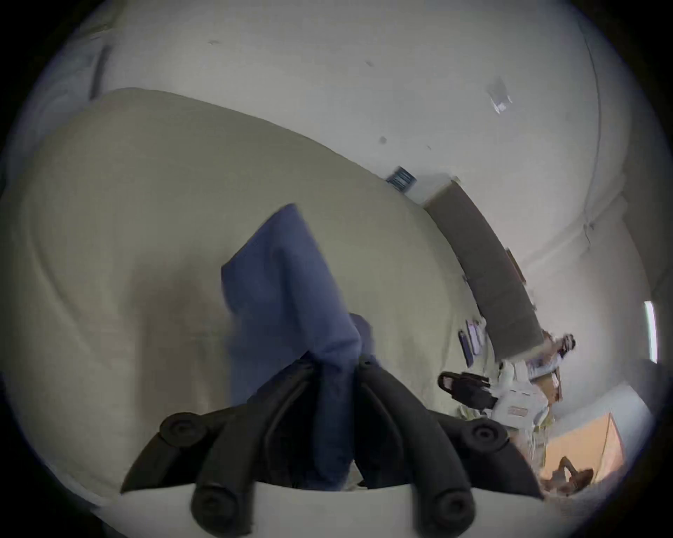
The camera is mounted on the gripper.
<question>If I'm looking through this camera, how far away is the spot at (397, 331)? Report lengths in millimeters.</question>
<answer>444 mm</answer>
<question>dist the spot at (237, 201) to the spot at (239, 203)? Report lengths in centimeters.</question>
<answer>0.9 cm</answer>
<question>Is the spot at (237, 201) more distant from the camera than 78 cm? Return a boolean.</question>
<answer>false</answer>
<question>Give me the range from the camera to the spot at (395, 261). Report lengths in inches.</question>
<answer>23.8 in</answer>
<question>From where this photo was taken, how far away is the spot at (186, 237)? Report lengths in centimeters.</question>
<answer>25.4 cm</answer>
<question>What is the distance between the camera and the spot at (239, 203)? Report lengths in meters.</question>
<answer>0.355 m</answer>
